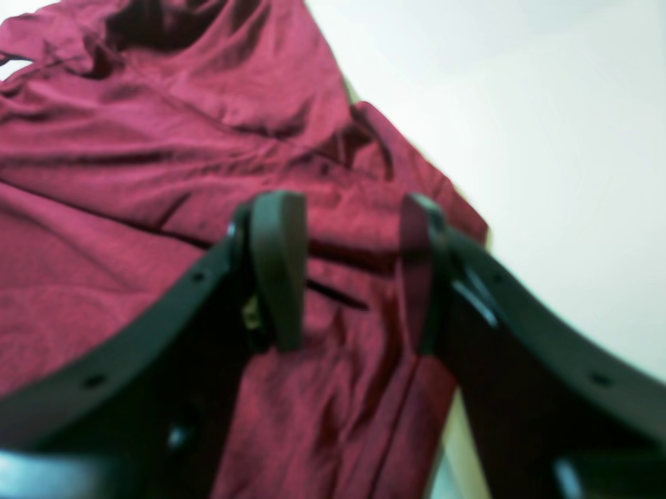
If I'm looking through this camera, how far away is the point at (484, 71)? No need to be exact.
0.17 m.

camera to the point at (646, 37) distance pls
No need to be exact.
0.15 m.

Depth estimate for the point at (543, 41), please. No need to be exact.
0.17 m.

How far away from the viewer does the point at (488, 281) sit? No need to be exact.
0.08 m.

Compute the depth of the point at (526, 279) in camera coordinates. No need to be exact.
0.13 m.

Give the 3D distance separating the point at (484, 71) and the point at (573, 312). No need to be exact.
0.11 m.

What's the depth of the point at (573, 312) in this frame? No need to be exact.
0.12 m.

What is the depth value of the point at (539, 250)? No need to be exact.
0.13 m.

